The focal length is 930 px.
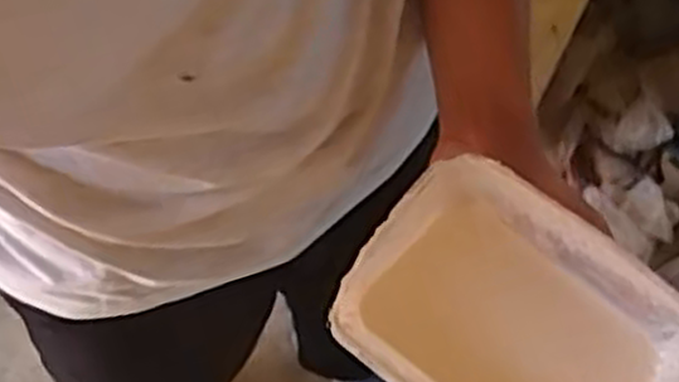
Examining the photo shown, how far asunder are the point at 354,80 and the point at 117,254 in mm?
166

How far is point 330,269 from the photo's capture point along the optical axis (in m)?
1.308

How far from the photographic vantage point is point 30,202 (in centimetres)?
47.8

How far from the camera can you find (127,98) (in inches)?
16.31

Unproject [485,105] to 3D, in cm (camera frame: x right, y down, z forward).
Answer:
(7.6, -4.4, 49.0)

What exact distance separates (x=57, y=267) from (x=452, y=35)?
0.265 m

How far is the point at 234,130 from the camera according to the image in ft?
1.496

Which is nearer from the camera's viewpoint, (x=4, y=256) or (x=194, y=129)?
(x=194, y=129)

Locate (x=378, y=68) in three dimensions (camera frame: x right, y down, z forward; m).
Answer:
(0.020, -0.063, 0.491)

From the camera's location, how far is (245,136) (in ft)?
1.512

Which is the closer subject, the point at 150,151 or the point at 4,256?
the point at 150,151

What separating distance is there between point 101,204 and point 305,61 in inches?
4.99

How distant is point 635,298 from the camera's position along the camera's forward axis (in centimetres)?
45.7

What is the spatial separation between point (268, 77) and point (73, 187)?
0.112m

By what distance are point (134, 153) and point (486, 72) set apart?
0.184 meters

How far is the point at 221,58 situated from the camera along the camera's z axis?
42.8 cm

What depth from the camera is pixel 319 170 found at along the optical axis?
494 millimetres

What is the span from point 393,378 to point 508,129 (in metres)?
0.144

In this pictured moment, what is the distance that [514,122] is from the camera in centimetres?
48.9

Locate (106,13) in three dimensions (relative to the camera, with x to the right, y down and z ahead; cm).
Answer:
(-8.7, -6.6, 35.4)
